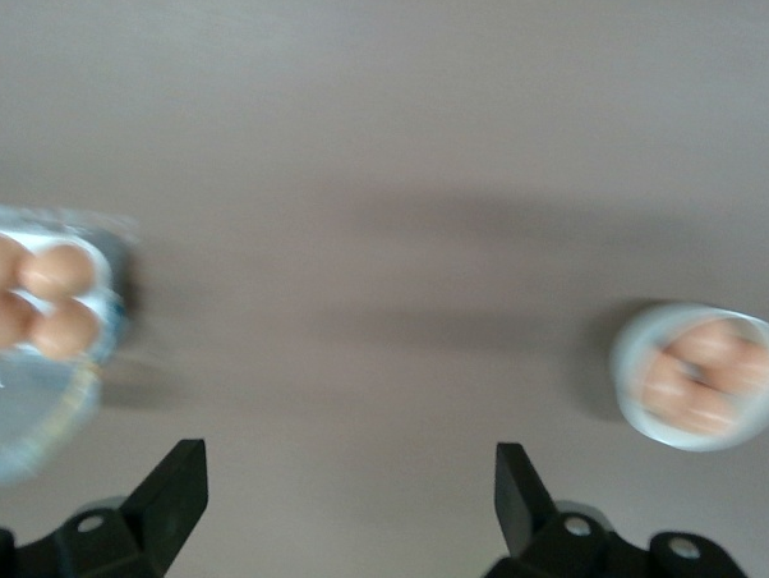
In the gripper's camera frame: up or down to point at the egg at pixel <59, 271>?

up

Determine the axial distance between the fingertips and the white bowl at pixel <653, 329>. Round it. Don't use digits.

eight inches

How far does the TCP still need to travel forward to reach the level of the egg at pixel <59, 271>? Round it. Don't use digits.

seven inches

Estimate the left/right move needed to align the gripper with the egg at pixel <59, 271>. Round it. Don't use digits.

left: eight inches

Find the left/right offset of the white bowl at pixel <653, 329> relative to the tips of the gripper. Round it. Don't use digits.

right: eight inches

